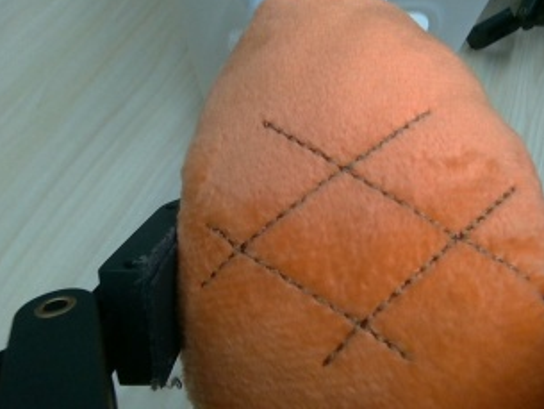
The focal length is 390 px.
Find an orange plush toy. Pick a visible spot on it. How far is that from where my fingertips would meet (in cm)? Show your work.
Where the fingertips would meet: pixel (343, 220), depth ≈ 11.4 cm
Orange plush toy: pixel (370, 243), depth ≈ 6.0 cm
Forward = object depth − fingertip depth = 6.0 − 11.4 = -5.4 cm
Right of the fingertips ≈ 0.0 cm
Down from the fingertips ≈ 0.0 cm
Straight-line distance = √(forward² + right² + down²) = √((-5.4)² + 0.0² + 0.0²) = 5.4 cm
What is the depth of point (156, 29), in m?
0.326
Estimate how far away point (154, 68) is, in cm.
30.8
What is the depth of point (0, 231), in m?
0.243
